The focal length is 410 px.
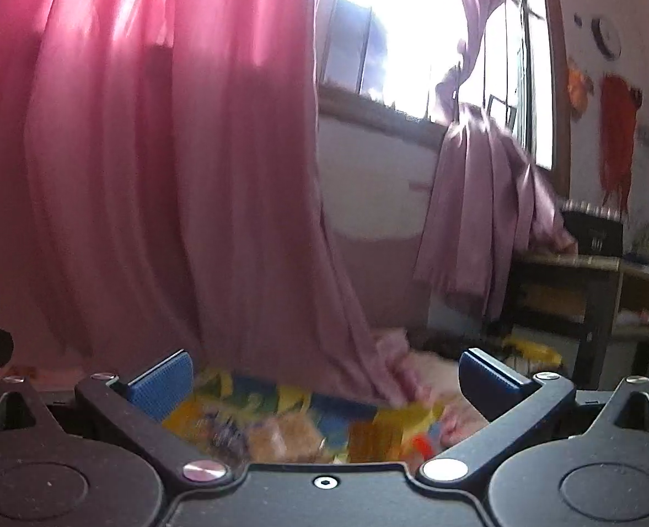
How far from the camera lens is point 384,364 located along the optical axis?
0.693m

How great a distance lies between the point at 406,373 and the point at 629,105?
4.584 ft

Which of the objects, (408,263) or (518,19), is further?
(518,19)

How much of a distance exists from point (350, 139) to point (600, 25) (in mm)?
1391

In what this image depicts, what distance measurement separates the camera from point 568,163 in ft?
3.801

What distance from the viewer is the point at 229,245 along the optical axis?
0.723 metres

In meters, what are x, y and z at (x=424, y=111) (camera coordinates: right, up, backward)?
(0.258, 0.389, -0.987)

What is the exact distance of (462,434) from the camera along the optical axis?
482 millimetres

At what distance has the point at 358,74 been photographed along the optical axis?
916 mm

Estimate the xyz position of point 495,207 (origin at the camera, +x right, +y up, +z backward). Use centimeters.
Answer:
(40.4, 13.0, -90.7)

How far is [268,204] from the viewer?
748 mm

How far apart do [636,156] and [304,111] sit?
156.0 centimetres

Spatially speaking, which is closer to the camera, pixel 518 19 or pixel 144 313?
pixel 144 313

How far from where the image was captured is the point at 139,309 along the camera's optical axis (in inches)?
25.85

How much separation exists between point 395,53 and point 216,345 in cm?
81.8

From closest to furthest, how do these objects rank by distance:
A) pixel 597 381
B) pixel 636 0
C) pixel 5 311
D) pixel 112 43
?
pixel 5 311 < pixel 112 43 < pixel 597 381 < pixel 636 0

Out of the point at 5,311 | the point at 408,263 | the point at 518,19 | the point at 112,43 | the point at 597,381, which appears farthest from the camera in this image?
the point at 518,19

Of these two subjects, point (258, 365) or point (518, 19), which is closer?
point (258, 365)

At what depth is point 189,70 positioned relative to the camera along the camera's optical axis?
0.635m

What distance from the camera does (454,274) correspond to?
88.8cm

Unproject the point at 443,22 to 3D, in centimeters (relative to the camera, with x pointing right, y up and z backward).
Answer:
(33.6, 67.9, -98.8)

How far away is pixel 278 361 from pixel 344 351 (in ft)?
0.392

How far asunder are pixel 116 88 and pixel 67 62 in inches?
4.41
